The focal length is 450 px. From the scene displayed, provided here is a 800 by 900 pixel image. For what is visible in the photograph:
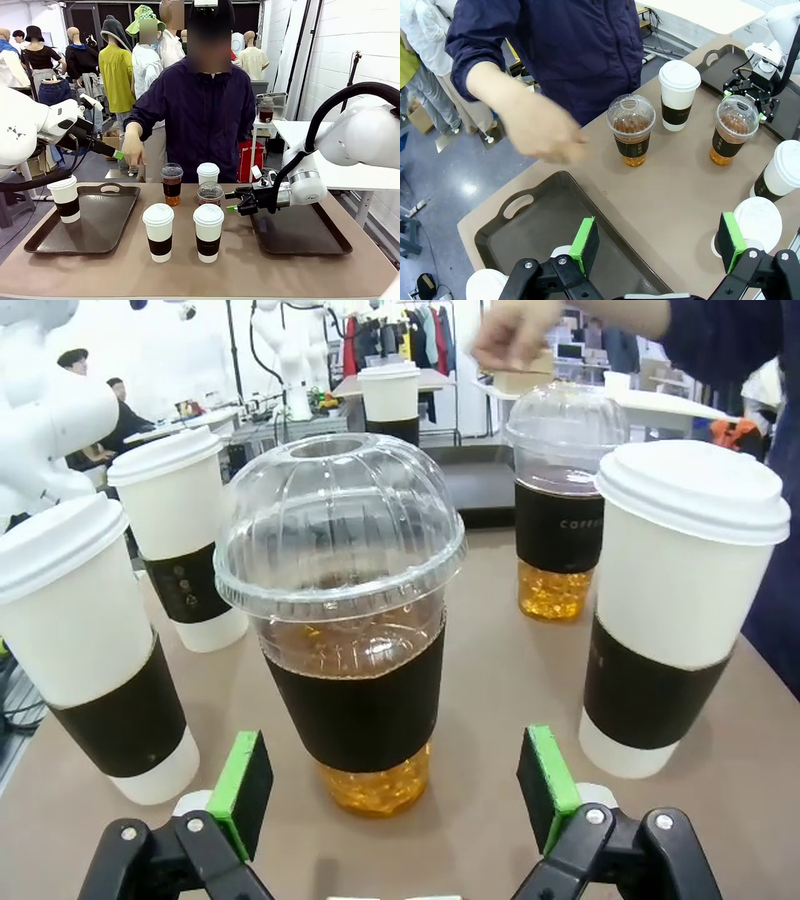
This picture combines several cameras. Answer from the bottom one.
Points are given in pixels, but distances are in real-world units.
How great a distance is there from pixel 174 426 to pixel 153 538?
2051 millimetres

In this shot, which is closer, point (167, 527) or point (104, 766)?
point (104, 766)

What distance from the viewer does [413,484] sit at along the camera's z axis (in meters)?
0.137

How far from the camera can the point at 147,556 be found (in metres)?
0.295

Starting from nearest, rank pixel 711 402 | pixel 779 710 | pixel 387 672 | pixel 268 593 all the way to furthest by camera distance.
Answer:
1. pixel 268 593
2. pixel 387 672
3. pixel 779 710
4. pixel 711 402

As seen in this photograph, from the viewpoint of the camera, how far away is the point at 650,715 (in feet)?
0.618

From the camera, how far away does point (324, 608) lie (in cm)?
12.4

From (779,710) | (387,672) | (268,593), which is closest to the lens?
(268,593)

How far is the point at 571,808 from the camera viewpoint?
0.096 m

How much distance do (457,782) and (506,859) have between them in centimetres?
5.3

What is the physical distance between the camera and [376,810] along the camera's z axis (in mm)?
214

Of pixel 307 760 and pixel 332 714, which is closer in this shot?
pixel 332 714

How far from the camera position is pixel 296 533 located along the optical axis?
12.7cm

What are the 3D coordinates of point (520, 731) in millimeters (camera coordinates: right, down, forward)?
(72, 72, 260)

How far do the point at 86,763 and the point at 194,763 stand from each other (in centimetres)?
9.4

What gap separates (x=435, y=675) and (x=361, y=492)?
0.080m

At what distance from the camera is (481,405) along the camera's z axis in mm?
4191

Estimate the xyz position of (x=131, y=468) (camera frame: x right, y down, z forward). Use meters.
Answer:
(-0.176, -0.094, 0.249)

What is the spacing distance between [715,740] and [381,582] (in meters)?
0.247

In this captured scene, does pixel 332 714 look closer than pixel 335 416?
Yes

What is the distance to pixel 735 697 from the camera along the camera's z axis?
25.7 centimetres

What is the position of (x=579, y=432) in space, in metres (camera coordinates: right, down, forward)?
(0.111, -0.112, 0.252)

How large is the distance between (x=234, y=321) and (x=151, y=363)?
591 millimetres
